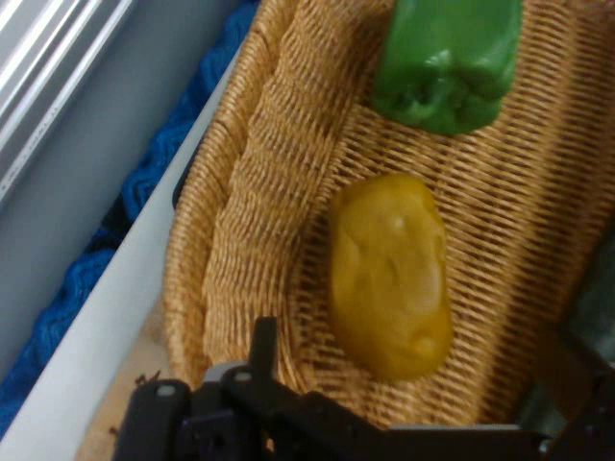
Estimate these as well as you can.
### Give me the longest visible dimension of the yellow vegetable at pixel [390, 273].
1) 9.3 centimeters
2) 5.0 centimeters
1)

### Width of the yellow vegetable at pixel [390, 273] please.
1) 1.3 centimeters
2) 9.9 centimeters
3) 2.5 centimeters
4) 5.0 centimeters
4)

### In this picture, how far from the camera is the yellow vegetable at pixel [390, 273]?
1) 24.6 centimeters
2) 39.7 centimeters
1)

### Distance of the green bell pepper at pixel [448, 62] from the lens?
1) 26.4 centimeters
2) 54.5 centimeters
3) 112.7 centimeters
1)

